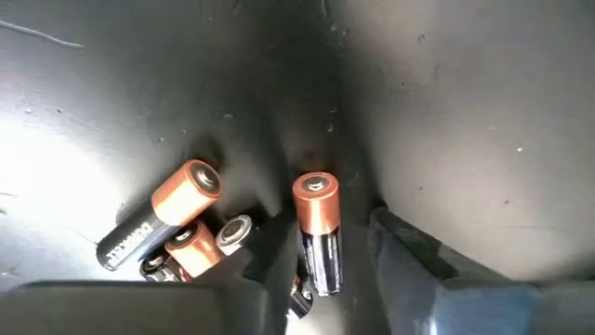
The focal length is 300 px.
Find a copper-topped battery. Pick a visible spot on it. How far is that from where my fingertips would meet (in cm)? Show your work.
Where the fingertips would meet: pixel (329, 221), depth: about 10.9 cm
Copper-topped battery: pixel (191, 247), depth: about 9.5 cm
Ahead = object depth - fingertip depth = 9.5 - 10.9 = -1.4 cm
Right of the fingertips: about -4.5 cm
Down from the fingertips: about 0.6 cm
Total distance = sqrt(ahead^2 + right^2 + down^2) = sqrt((-1.4)^2 + (-4.5)^2 + 0.6^2) = 4.8 cm
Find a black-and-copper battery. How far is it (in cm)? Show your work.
Position in the image: (191, 189)
Edge pixels: (144, 202), (173, 234)
Apparent span = sqrt((173 - 144)^2 + (234 - 202)^2) = 43 px
True span: about 1.3 cm
Depth = focal length * true span / apparent span = 300 * 1.3 / 43 = 9.1 cm
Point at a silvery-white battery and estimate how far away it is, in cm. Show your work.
Position in the image: (232, 236)
Edge pixels: (220, 249), (251, 218)
Apparent span = sqrt((251 - 220)^2 + (249 - 218)^2) = 44 px
True span: about 1.4 cm
Depth = focal length * true span / apparent span = 300 * 1.4 / 44 = 9.5 cm
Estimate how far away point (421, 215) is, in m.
0.103
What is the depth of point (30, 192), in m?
0.089
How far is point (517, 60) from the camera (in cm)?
7.8
